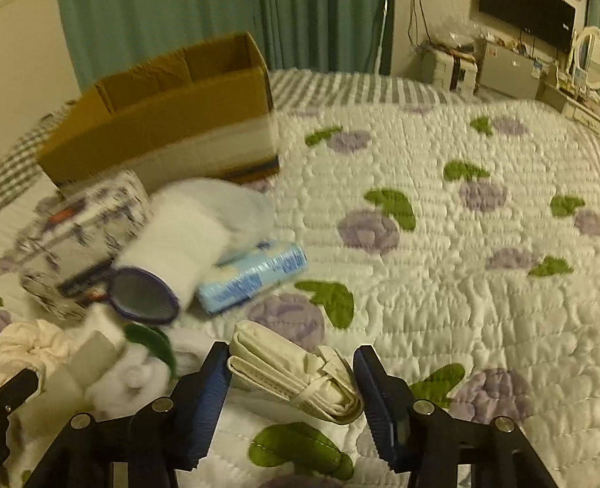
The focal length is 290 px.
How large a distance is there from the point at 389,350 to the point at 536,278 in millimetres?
106

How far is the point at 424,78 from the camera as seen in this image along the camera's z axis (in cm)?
148.2

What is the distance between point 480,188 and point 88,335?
1.076 ft

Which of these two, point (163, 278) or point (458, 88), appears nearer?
point (163, 278)

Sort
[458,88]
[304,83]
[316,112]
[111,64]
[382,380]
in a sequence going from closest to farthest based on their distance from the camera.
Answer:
1. [382,380]
2. [316,112]
3. [304,83]
4. [111,64]
5. [458,88]

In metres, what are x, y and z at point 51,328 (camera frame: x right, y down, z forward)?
(-0.218, 0.066, 0.176)

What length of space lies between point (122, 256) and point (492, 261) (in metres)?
0.23

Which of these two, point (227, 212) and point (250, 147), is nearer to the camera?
point (227, 212)

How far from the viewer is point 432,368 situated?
0.13 meters

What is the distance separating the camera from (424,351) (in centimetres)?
13.8

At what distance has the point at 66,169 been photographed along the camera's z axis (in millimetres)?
186

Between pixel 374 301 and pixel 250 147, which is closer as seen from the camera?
pixel 374 301

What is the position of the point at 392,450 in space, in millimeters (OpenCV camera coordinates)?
(26, 55, 61)

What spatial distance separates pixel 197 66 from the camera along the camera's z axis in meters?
0.31

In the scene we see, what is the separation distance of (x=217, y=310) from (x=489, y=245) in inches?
7.94

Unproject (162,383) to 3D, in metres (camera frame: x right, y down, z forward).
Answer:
(-0.066, 0.065, 0.116)

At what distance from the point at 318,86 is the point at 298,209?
291mm

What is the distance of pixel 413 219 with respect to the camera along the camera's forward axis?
222 millimetres

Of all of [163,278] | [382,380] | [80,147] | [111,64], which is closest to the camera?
[382,380]

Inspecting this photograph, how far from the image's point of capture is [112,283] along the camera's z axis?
136 mm

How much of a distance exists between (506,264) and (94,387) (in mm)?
258

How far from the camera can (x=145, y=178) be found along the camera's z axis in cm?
22.5

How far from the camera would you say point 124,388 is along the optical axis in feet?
0.34
